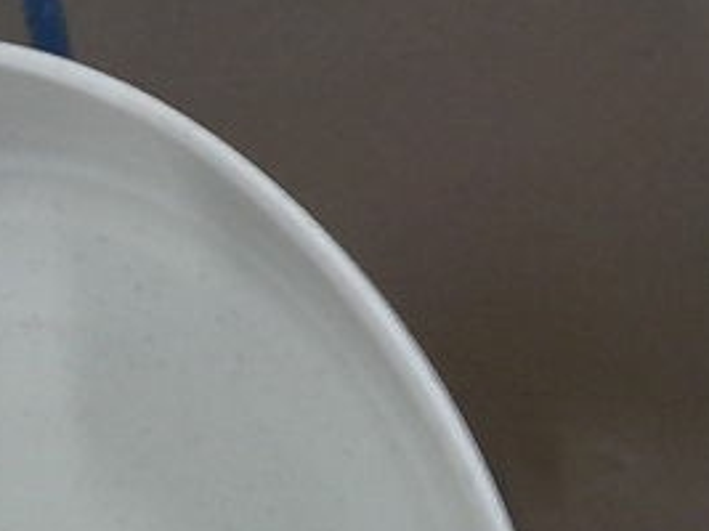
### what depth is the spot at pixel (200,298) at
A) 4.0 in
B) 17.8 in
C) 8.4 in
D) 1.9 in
C

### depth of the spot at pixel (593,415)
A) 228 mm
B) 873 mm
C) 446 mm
A

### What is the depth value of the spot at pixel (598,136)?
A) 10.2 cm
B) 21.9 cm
B

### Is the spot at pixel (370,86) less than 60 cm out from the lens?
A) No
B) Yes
B

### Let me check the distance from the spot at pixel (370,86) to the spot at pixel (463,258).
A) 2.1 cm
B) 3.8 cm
B

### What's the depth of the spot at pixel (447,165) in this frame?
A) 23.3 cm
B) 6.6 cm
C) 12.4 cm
A

